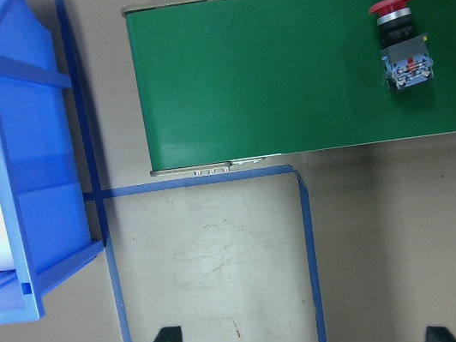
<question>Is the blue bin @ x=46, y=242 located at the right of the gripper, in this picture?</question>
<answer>no</answer>
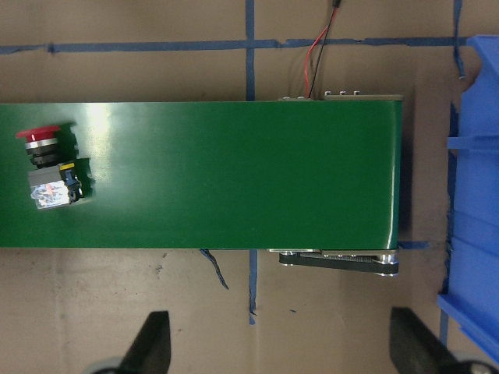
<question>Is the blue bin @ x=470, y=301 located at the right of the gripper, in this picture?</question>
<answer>yes</answer>
